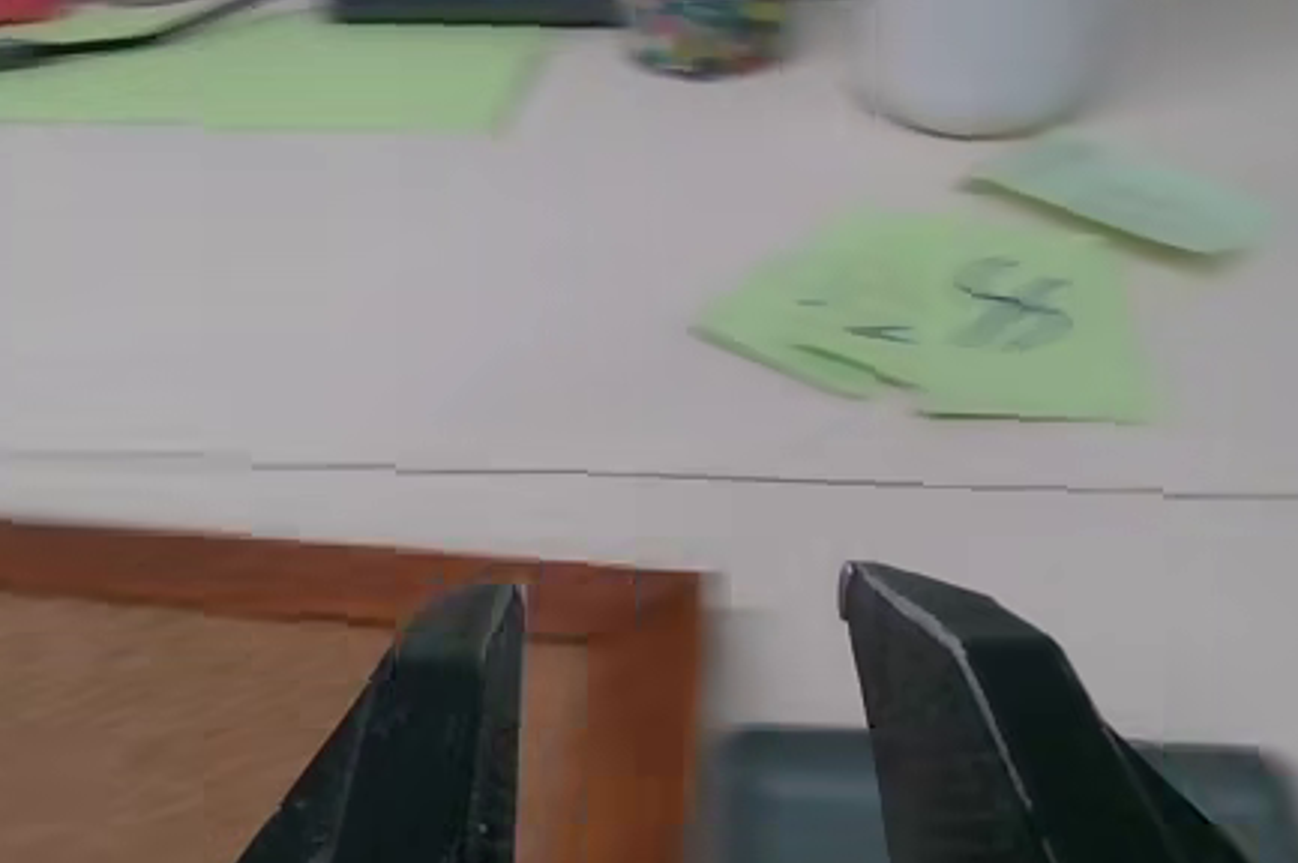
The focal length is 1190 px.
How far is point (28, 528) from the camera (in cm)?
23.7
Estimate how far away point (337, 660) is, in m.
0.209
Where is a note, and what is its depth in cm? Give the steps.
Position in the image: (1104, 187)
Edges: (1006, 154), (1263, 238)
Apparent size = √((1263 - 1006)² + (238 - 154)²) = 270 px
Real size ≈ 7.6 cm
Distance from the camera = focal length · real size / apparent size = 1190 · 7.6 / 270 = 33.5 cm
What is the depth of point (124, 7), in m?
0.502
